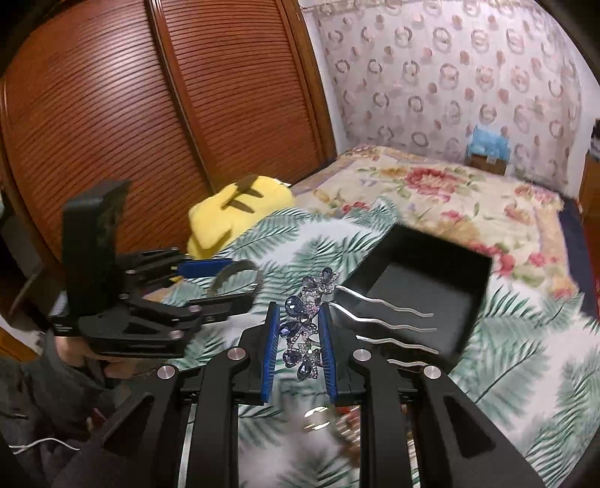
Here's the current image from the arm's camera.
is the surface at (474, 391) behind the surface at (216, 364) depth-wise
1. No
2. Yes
2
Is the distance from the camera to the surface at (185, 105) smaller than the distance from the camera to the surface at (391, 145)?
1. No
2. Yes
2
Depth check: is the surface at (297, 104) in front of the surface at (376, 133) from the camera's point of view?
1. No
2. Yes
2
